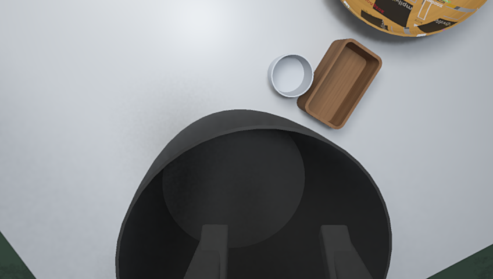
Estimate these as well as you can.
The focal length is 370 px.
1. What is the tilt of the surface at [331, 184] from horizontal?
about 83 deg
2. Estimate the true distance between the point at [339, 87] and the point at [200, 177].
about 18 centimeters
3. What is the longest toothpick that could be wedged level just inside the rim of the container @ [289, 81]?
about 4 centimeters
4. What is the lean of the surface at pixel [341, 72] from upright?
about 90 deg
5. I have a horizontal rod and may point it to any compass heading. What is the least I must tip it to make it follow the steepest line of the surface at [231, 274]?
about 82 deg
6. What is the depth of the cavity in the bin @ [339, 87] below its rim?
about 3 centimeters
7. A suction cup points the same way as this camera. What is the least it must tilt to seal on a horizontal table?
about 15 deg
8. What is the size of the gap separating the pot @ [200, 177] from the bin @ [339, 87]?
about 2 centimeters
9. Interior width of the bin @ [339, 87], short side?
about 4 centimeters
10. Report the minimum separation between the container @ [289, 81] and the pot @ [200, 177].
about 2 centimeters
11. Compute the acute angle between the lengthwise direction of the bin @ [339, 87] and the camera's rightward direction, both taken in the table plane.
about 59 deg
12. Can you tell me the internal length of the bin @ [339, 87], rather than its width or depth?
about 8 centimeters
